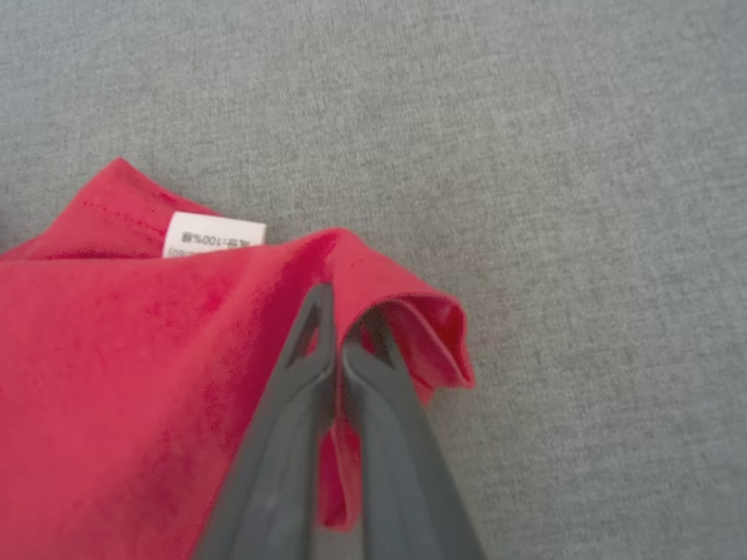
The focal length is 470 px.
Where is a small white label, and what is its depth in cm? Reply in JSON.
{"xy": [212, 233], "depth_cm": 12.4}
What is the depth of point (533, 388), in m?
0.118
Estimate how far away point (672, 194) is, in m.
0.123
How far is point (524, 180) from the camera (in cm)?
13.0
